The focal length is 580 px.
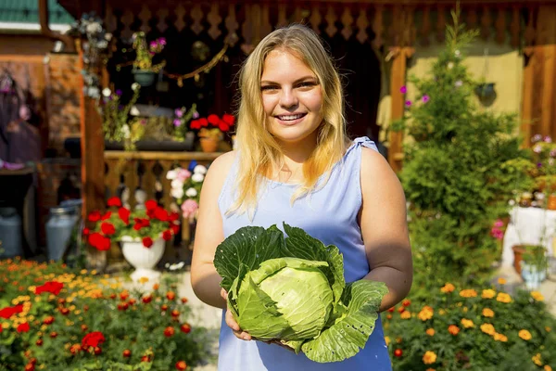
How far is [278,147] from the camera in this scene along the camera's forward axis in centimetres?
180

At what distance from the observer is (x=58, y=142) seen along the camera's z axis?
28.6 feet

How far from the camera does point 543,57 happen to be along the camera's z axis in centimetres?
707

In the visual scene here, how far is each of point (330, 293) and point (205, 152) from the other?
5548mm

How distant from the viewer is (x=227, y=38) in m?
6.70

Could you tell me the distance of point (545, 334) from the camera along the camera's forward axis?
3381mm

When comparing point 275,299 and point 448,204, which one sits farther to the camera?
point 448,204

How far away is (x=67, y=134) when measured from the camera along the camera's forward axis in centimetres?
872

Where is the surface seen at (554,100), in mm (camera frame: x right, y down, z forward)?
(3398, -1042, 7129)

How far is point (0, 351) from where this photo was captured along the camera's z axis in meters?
3.35

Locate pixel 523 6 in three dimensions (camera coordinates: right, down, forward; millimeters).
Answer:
(2879, -2106, 6816)

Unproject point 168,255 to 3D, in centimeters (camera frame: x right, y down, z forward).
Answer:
(-132, 84, 696)

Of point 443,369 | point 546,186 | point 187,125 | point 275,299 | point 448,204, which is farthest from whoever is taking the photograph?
point 187,125

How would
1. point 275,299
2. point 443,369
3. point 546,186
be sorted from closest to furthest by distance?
point 275,299 → point 443,369 → point 546,186

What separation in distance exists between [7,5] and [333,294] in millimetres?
9934

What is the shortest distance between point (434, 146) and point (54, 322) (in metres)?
3.46

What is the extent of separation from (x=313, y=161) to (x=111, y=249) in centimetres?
536

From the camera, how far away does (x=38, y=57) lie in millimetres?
9320

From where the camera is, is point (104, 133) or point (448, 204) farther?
point (104, 133)

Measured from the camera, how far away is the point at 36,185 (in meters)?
7.96

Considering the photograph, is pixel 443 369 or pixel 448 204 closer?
pixel 443 369

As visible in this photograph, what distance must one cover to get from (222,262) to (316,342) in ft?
1.04

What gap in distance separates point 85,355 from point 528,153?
4116mm
